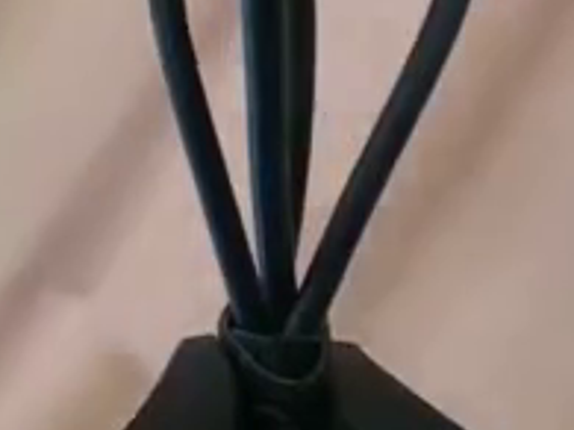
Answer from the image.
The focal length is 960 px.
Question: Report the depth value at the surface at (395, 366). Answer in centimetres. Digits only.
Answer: 24.6

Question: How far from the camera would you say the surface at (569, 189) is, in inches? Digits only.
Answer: 8.9

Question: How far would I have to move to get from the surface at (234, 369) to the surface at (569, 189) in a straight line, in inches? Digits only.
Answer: 5.8

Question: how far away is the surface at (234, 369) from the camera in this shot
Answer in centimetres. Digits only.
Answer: 9.8

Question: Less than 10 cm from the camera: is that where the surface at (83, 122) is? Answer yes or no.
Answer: No.

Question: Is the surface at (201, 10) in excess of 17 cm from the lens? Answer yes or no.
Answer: Yes.

